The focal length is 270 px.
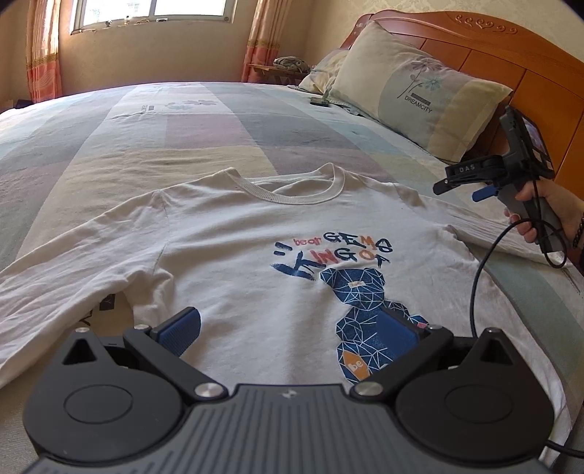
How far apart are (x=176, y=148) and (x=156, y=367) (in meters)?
0.434

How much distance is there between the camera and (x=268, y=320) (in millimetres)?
207

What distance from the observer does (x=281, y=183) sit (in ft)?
1.218

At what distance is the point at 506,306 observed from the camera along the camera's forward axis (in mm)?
263

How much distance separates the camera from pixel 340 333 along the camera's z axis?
21.0 cm

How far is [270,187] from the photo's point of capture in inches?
14.19

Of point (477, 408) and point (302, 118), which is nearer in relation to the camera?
point (477, 408)

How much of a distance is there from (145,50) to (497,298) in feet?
8.264

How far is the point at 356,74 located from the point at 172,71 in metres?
1.685

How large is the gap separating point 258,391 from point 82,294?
0.172m

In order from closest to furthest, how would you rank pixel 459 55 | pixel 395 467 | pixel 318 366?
1. pixel 395 467
2. pixel 318 366
3. pixel 459 55

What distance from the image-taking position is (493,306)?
264 millimetres

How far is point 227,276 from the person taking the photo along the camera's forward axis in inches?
9.21

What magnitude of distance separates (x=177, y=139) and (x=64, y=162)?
0.220 meters

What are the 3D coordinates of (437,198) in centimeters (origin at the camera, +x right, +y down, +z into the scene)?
(29.0, -9.4, 47.3)

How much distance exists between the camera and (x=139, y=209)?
10.86 inches

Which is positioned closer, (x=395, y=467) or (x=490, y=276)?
(x=395, y=467)

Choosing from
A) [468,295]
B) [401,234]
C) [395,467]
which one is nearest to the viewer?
[395,467]

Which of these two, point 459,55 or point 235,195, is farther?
point 459,55

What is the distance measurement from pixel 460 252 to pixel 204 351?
0.338 metres

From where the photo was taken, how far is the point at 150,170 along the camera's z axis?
35.3cm

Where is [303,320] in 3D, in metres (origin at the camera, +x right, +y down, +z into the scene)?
(0.011, 0.059, 0.211)

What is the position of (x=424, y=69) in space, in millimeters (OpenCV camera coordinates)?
(447, -585, 678)
